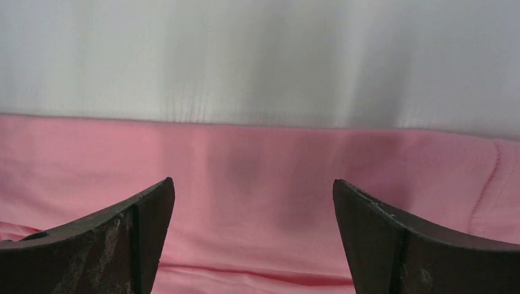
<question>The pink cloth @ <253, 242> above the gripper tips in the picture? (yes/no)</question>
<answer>No</answer>
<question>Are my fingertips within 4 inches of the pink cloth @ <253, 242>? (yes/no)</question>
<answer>Yes</answer>
